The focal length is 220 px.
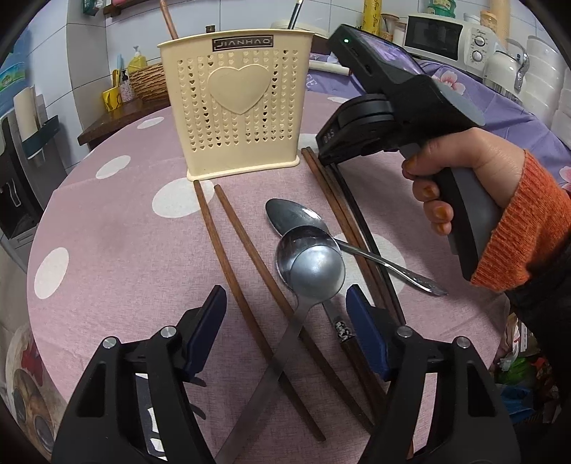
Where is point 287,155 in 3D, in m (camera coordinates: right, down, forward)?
(0.002, -0.086, 0.241)

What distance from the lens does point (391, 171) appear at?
25.7 centimetres

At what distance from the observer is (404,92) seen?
0.092m

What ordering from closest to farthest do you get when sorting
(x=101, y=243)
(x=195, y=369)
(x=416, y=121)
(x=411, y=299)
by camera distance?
(x=195, y=369), (x=416, y=121), (x=411, y=299), (x=101, y=243)

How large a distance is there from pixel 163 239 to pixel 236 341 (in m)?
0.110

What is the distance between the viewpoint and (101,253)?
0.155 m

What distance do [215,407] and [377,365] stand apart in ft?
0.303

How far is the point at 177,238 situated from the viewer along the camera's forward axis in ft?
0.563

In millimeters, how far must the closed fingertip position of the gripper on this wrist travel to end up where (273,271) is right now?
27

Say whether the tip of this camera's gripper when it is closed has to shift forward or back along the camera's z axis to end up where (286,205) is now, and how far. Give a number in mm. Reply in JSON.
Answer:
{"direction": "forward", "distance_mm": 44}

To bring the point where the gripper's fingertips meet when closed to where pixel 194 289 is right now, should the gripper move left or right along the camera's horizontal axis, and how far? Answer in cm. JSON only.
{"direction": "left", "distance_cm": 6.4}

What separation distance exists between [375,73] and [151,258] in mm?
215

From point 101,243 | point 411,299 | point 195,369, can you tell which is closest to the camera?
point 195,369

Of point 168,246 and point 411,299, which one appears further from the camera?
point 168,246

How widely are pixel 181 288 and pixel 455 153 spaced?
0.198m

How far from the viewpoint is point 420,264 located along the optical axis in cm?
16.0

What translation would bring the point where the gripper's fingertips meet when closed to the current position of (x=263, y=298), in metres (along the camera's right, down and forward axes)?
(-0.014, 0.010, 0.010)

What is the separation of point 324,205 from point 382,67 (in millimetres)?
134

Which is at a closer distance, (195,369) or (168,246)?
(195,369)

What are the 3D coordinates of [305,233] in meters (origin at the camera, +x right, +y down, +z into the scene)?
(0.013, 0.002, 0.145)

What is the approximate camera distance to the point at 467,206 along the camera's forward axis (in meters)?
0.099

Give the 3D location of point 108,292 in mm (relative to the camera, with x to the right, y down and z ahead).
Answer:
(-144, 50, 130)

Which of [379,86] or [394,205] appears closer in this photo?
[379,86]

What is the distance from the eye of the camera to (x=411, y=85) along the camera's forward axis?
0.085 m

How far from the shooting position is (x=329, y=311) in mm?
133

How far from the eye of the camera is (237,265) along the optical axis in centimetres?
15.7

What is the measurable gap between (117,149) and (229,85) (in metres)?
0.312
